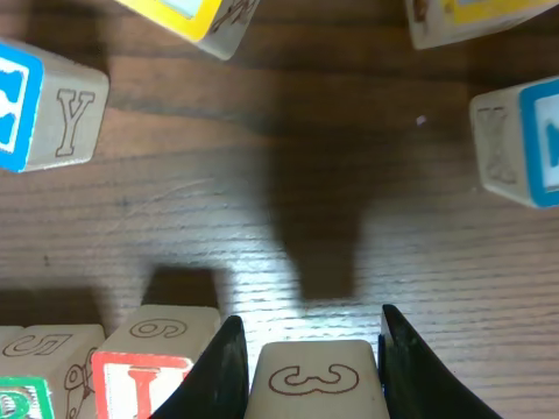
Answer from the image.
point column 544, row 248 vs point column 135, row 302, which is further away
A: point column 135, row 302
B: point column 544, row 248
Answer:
A
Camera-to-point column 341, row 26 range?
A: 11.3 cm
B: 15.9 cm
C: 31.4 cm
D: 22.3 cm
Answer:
A
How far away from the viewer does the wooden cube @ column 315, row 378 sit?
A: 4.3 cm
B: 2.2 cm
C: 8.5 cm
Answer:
C
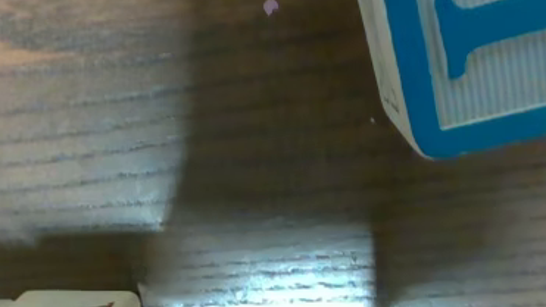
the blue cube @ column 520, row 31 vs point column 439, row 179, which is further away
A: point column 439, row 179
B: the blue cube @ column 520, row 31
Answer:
A
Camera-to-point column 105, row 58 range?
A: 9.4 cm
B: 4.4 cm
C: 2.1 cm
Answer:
A
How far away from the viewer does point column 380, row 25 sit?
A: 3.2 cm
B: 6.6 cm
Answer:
B
